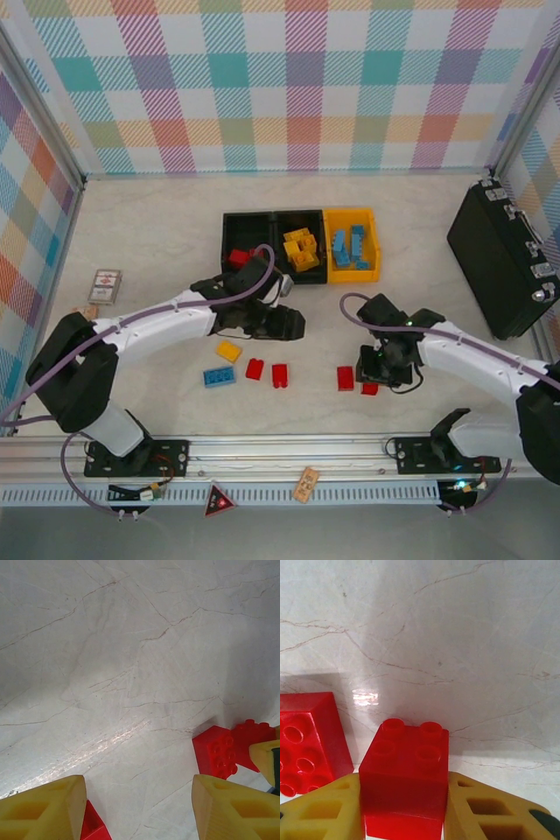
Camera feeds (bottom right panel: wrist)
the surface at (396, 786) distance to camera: 7.8 centimetres.
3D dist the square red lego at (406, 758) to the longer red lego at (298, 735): 4.6 centimetres.
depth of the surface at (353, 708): 10.5 centimetres.
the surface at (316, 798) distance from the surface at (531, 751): 8.8 centimetres.
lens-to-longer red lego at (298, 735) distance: 9.0 centimetres.
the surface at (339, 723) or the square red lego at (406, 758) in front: The square red lego at (406, 758).
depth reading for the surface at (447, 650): 8.8 centimetres.
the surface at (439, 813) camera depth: 7.6 centimetres.
